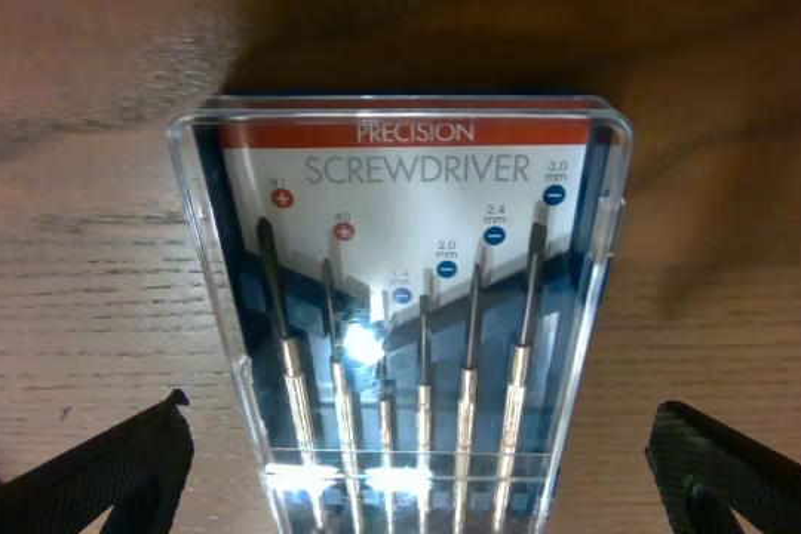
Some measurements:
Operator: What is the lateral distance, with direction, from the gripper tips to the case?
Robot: 0.3 centimeters to the left
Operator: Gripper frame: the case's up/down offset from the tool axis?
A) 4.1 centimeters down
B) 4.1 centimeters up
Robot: B
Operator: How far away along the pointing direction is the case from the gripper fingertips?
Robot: 1.6 centimeters
